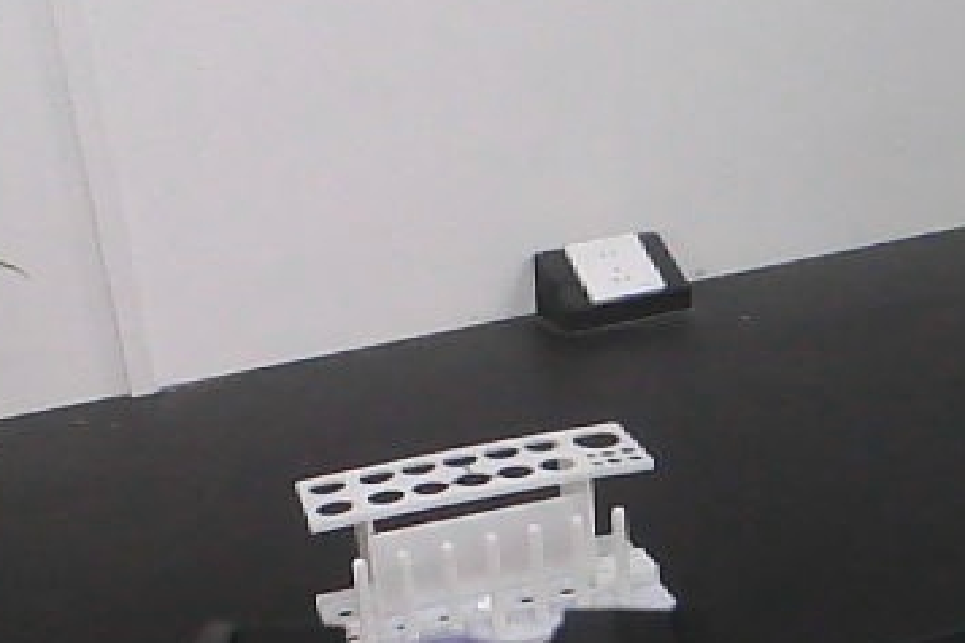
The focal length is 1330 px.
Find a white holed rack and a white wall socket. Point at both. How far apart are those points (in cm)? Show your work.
White holed rack: at (498, 574), depth ≈ 86.0 cm
White wall socket: at (614, 268), depth ≈ 141.5 cm
Difference in the image plane ≈ 28.3 cm
Depth difference = 141.5 − 86.0 = 55.5 cm
Distance = √(difference in the image plane² + depth difference²) = √(28.3² + 55.5²) = 62.3 cm
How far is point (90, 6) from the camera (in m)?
1.219
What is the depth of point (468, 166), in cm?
138.3
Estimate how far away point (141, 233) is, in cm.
129.7
